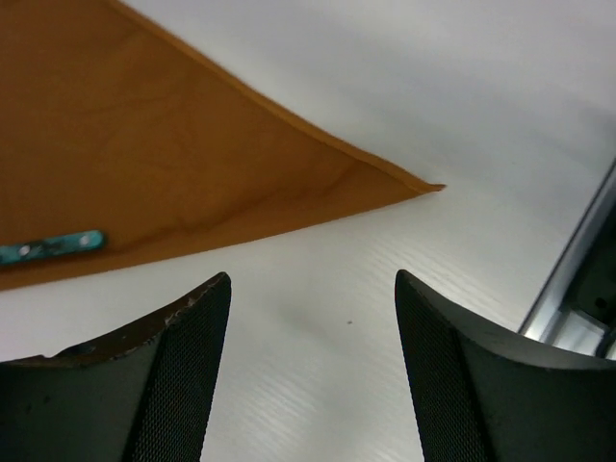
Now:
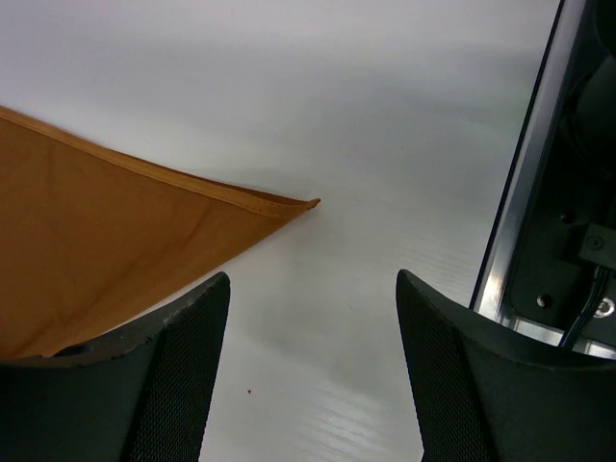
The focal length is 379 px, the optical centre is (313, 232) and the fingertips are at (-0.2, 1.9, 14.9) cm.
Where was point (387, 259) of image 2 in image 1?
[478, 249]
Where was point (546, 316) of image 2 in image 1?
[599, 313]
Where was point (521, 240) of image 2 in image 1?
[590, 256]
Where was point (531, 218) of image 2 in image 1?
[602, 243]
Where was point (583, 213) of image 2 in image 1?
out of view
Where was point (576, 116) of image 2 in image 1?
out of view
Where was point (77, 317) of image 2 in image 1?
[202, 228]
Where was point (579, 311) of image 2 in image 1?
out of view
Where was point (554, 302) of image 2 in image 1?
[607, 305]
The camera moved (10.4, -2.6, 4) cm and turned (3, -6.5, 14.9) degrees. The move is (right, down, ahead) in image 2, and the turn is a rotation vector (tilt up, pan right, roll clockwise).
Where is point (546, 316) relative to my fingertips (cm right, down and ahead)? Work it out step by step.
In image 1: (599, 313)
Lens distortion: small
Corrected for the turn = (599, 313) rotated by (-3, 6.5, -14.9) degrees = (691, 252)
Parallax in x = 691 - 546 = 145 px
Pixels from centre = 691 - 313 = 378 px
Depth = (focal length * move right - pixels from centre * move ahead) / parallax = (379 * 10.4 - 378 * 4) / 145 = (3941.6 - 1512) / 145 = 2429.6 / 145 = 16.8 cm
Right of the camera ~ 10.5 cm
Down from the camera ~ 3.8 cm
From the fingertips = (right, down, depth) - fingertips = (10.5, 3.8, 16.8) - (-0.2, 1.9, 14.9) = (10.7, 1.9, 1.9) cm
If I closed now, would that point be between the fingertips? no
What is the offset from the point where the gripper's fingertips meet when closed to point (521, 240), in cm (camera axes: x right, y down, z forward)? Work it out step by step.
In image 1: (590, 256)
Lens distortion: small
Corrected for the turn = (590, 256) rotated by (-3, 6.5, -14.9) degrees = (661, 194)
Parallax in x = 661 - 521 = 140 px
Pixels from centre = 661 - 313 = 348 px
Depth = (focal length * move right - pixels from centre * move ahead) / parallax = (379 * 10.4 - 348 * 4) / 140 = (3941.6 - 1392) / 140 = 2549.6 / 140 = 18.2 cm
Right of the camera = (x - centre x) * depth / focal length = (521 - 313) * 18.2 / 379 = 10.0 cm
Down from the camera = (y - centre y) * depth / focal length = (240 - 232) * 18.2 / 379 = 0.4 cm
From the fingertips = (right, down, depth) - fingertips = (10.0, 0.4, 18.2) - (-0.2, 1.9, 14.9) = (10.2, -1.5, 3.3) cm
If I closed now, would that point be between the fingertips? no
